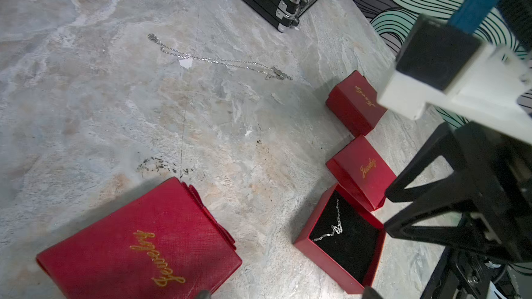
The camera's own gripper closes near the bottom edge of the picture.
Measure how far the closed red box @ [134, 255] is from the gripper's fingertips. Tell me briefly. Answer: 107 mm, roughly.
